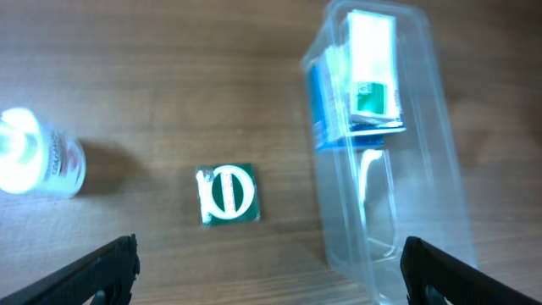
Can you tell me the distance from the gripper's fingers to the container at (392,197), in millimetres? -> 331 mm
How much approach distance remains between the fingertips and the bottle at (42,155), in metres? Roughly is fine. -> 0.11 m
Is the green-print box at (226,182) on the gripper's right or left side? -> left
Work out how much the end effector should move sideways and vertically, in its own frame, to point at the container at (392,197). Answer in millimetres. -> right by 167 mm, down by 151 mm
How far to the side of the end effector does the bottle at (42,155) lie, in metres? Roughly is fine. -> left by 0.17 m
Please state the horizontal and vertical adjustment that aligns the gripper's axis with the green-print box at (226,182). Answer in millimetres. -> left by 49 mm, down by 88 mm
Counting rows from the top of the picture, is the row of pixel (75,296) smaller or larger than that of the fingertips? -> larger
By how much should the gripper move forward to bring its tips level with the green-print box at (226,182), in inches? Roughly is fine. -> 7 in
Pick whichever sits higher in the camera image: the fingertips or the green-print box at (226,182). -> the green-print box at (226,182)
